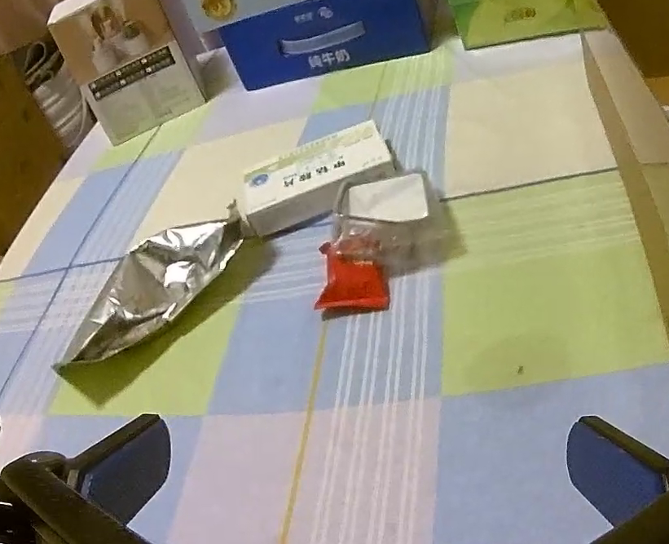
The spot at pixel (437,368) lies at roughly 32.8 centimeters from the camera.
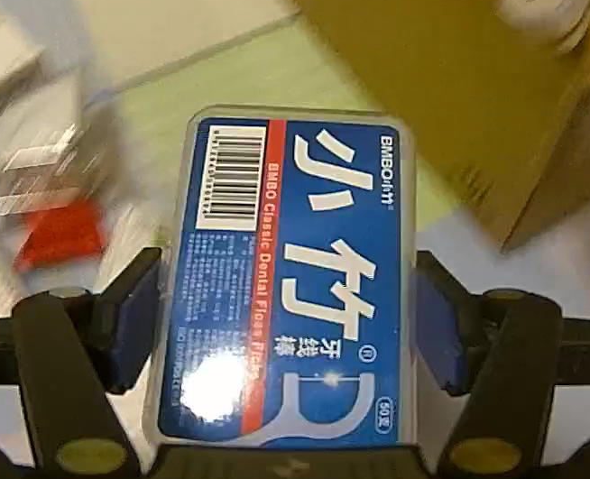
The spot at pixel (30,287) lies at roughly 32.4 centimeters from the camera.
